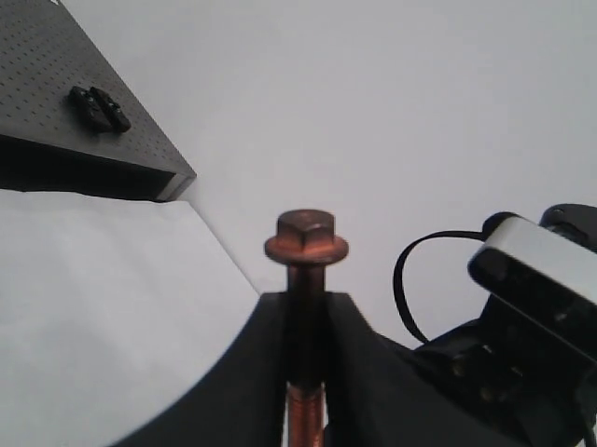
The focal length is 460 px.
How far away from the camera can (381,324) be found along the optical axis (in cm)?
77.2

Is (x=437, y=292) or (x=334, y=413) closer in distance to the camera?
(x=334, y=413)

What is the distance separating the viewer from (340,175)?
0.816 metres

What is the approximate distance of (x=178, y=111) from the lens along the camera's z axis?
0.959 meters

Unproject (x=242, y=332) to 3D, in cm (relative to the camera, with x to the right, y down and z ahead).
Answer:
(-1.1, 2.6, 9.4)

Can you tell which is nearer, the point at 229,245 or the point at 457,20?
the point at 457,20

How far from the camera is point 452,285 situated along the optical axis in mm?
733

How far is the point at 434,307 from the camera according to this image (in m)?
0.742

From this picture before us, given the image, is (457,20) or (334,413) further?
(457,20)

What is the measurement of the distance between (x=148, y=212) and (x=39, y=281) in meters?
0.295

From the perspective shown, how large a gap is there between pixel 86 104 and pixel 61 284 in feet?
1.072

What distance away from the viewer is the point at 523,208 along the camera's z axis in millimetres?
700

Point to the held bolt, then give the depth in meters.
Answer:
(306, 244), 0.103 meters

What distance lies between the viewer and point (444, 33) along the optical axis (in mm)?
758

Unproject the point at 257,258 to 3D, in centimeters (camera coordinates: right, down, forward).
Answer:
(-7.8, 10.4, 87.1)

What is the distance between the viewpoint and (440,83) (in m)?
0.757

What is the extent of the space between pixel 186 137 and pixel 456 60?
1.756ft

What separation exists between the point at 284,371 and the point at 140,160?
2.439ft
